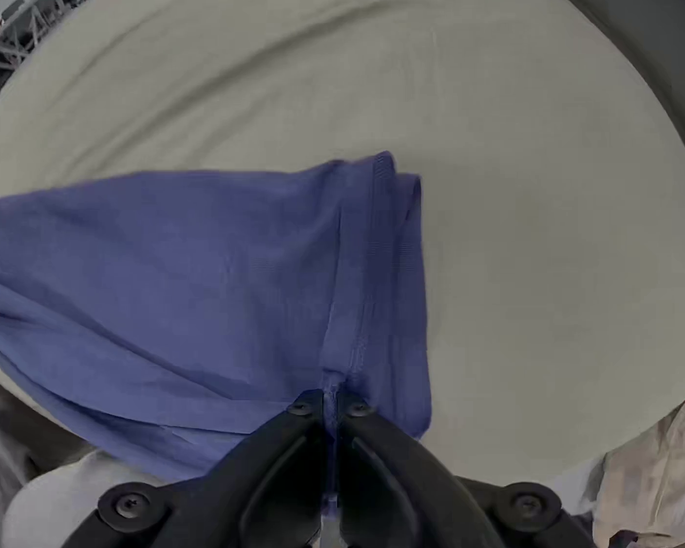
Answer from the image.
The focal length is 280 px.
the spot at (418, 157) depth value (inches):
5.8
measured depth of the spot at (243, 132) (inches):
6.0
the spot at (310, 99) depth (from camera) (inches):
6.2
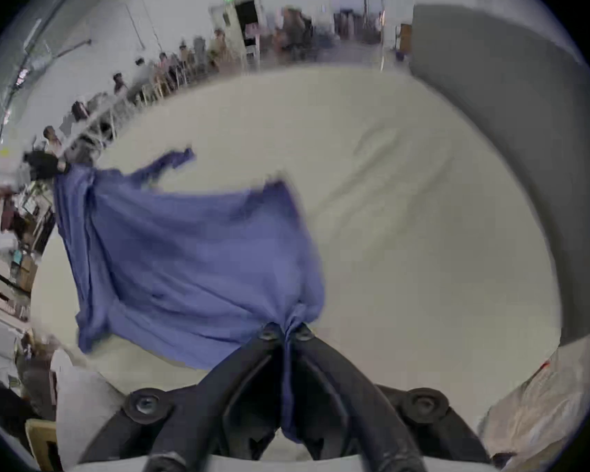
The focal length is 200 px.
the spot at (261, 254) depth value (inches):
11.1
measured depth of the spot at (304, 266) (inches):
11.1
the spot at (444, 141) depth (from camera) (inches):
16.3
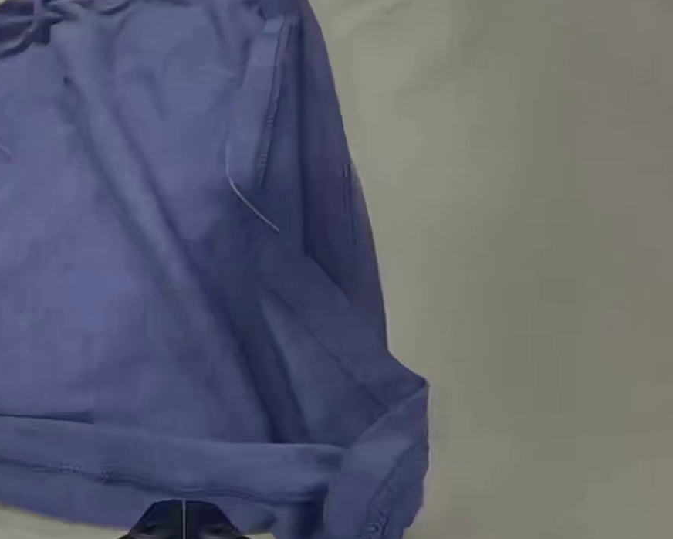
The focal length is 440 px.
the spot at (34, 339) depth value (inches):
5.5
measured depth of the spot at (455, 25) (inches):
9.9
the spot at (239, 123) depth (from camera) (inches):
7.6
